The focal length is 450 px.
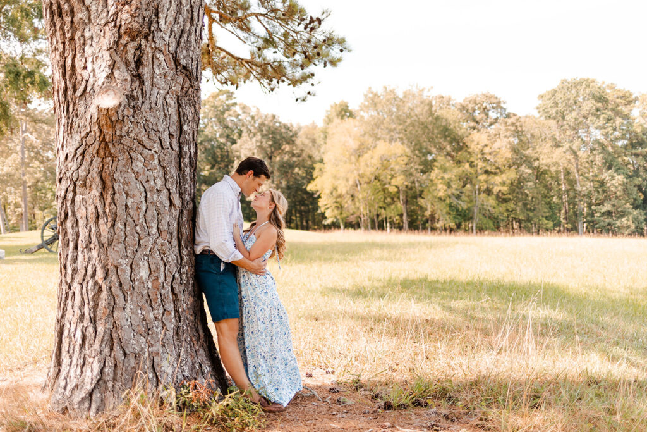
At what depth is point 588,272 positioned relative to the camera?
33.6 ft

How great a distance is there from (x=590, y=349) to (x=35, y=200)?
48753mm

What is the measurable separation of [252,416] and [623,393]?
2.73 m

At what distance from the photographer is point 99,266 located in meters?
2.85

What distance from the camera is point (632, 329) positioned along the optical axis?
578cm

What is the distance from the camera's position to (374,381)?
12.6 ft

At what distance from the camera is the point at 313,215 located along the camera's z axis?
169 feet

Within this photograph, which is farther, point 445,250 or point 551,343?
point 445,250

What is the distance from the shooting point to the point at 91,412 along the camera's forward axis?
2.82 m

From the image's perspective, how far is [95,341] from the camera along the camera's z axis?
285 centimetres

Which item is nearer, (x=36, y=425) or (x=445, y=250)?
(x=36, y=425)

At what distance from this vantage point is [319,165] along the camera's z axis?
4031 cm

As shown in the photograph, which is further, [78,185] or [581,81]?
[581,81]

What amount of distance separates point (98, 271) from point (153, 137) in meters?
0.92

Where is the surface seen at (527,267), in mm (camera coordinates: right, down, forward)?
(4914, 1246, 10875)

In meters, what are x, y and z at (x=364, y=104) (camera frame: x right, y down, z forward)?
(3.58, -9.76, 39.69)

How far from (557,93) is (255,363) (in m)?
43.5

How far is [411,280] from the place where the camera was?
902 cm

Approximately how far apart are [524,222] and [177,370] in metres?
42.7

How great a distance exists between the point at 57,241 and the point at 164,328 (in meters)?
17.5

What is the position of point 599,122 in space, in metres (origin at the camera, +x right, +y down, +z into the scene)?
(22.86, -7.73, 37.41)

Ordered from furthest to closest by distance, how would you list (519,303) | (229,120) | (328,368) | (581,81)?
(229,120), (581,81), (519,303), (328,368)

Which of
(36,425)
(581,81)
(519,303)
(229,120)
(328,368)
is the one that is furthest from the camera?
(229,120)
